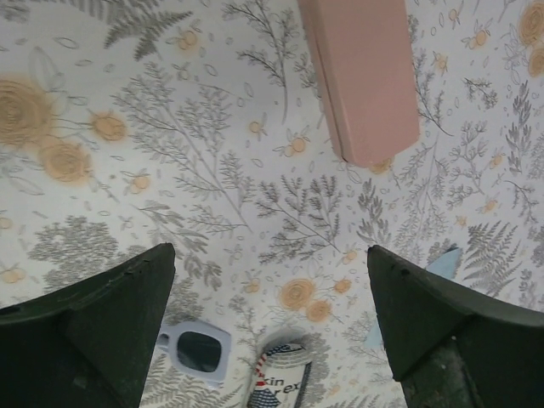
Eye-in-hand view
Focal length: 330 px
- Whether the pink case near (358,37) is to the gripper's right.
= yes
- Is 50 centimeters more than the distance from the fingertips to the light blue cloth near (443,267)?
= yes
- Determine if the end effector, advanced 40 centimeters along its pointing direction, would still be short of the pink case near (358,37).
= no
